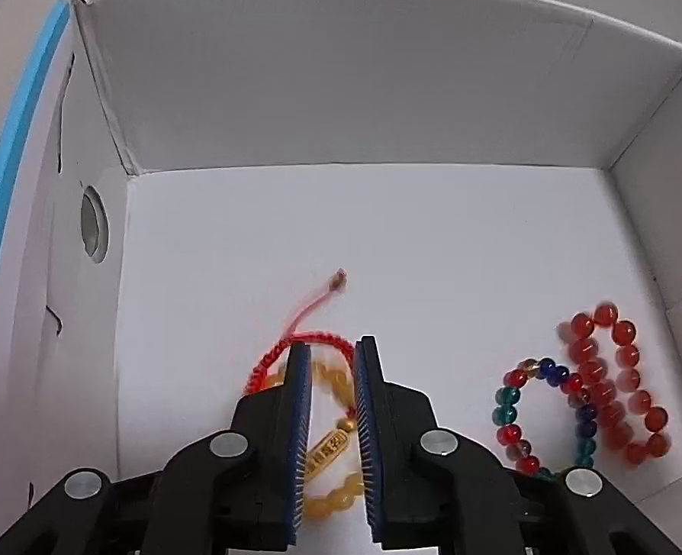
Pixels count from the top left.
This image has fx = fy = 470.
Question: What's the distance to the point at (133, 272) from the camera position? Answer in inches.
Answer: It's about 8.6 inches away.

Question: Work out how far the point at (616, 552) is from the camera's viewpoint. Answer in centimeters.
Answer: The point at (616, 552) sits about 5.2 centimeters away.

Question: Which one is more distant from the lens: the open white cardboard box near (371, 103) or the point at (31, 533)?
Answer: The open white cardboard box near (371, 103) is further.

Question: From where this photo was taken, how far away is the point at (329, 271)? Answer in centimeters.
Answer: Approximately 23.4 centimeters.

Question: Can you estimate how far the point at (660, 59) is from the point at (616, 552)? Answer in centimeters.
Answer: They're about 26.9 centimeters apart.

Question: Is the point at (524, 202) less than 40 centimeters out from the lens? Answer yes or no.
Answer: Yes

